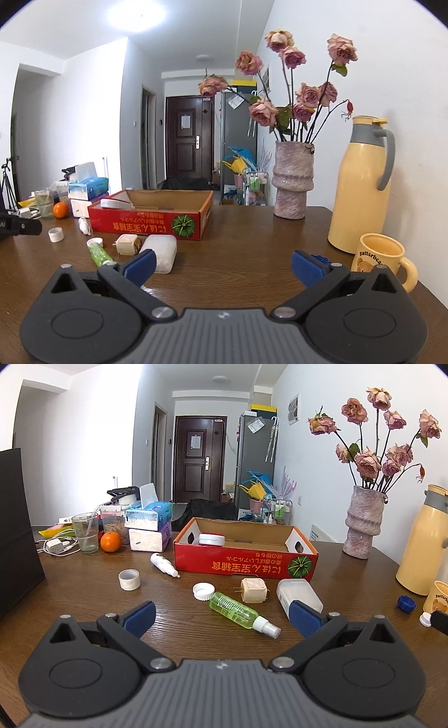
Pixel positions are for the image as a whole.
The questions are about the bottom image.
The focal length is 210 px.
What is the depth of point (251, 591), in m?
0.382
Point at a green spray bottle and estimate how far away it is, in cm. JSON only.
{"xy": [240, 613], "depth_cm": 32.6}
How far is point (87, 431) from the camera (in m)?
2.215
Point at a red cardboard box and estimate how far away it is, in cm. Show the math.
Pixel: (243, 563)
Opposite edges: (173, 543), (318, 555)
Apparent span = √((318 - 173)² + (555 - 543)²) = 145 px
Actual span ≈ 33.2 cm
Distance = focal length · actual span / apparent span = 210 · 33.2 / 145 = 48.1 cm
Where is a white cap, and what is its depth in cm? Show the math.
Pixel: (203, 591)
Opposite edges: (192, 591), (215, 591)
Apparent span = 215 - 192 = 23 px
Actual span ≈ 4.3 cm
Distance = focal length · actual span / apparent span = 210 · 4.3 / 23 = 39.3 cm
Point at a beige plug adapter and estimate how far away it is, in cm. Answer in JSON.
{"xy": [253, 590], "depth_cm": 38.2}
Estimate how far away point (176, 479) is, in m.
4.688
